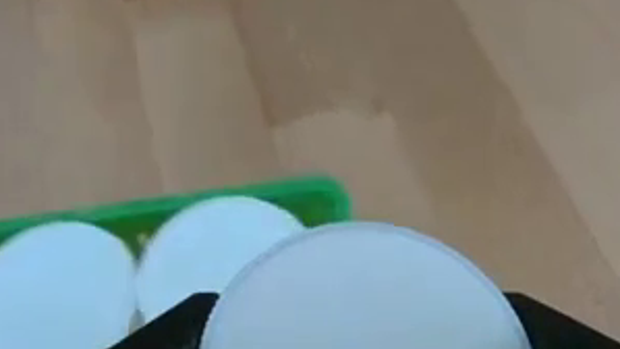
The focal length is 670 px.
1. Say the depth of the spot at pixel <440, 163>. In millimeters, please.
Around 254 mm.
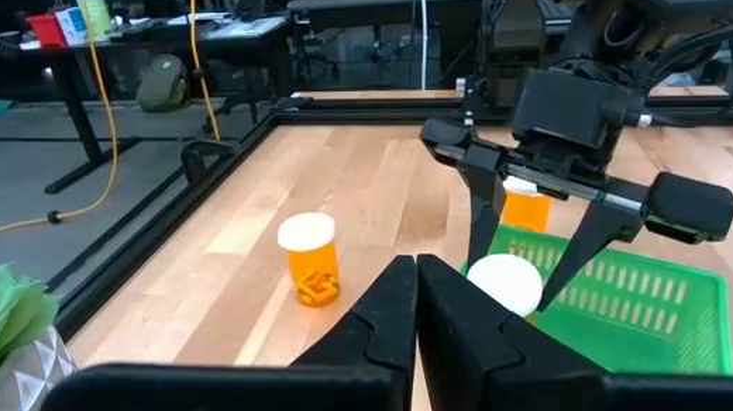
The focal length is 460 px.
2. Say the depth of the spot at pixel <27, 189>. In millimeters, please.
Around 2526 mm.
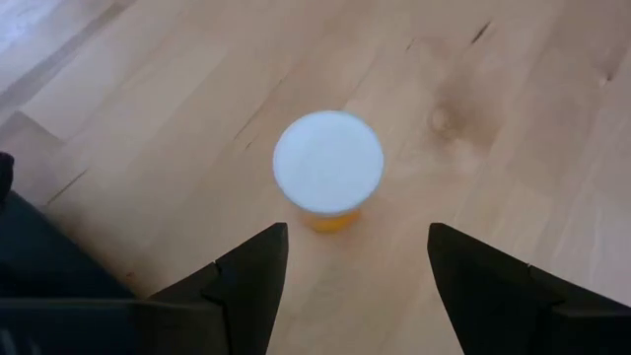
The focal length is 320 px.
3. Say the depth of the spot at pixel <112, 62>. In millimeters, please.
Around 224 mm.
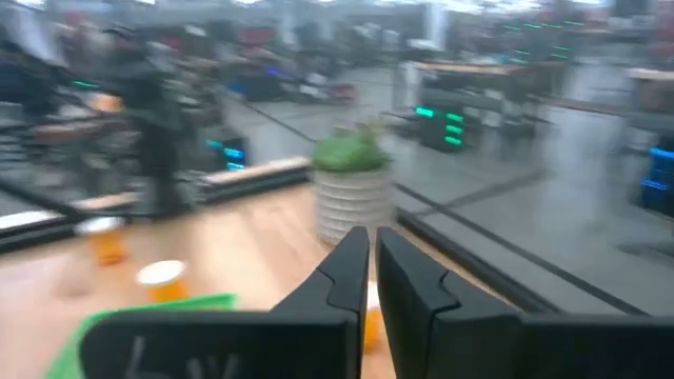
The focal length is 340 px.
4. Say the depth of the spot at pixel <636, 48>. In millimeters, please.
Around 2319 mm.
